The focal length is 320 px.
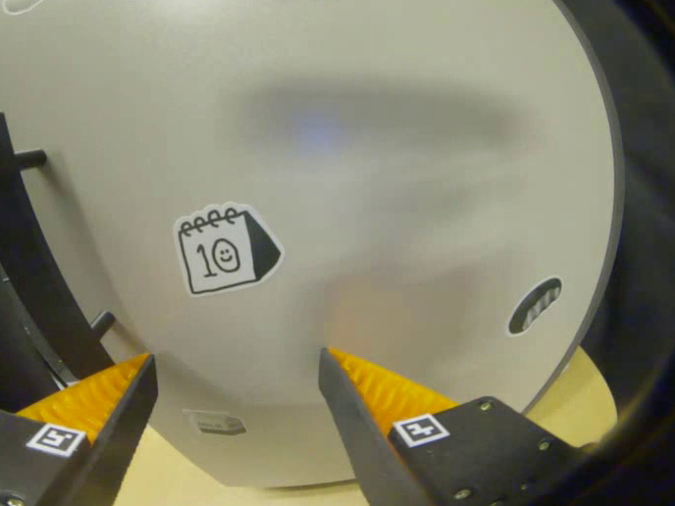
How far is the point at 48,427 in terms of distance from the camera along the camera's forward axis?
47mm

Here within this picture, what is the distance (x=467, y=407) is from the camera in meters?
0.087

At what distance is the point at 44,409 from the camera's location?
60mm

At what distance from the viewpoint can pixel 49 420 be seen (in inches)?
2.18

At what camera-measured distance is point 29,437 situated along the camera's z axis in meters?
0.039
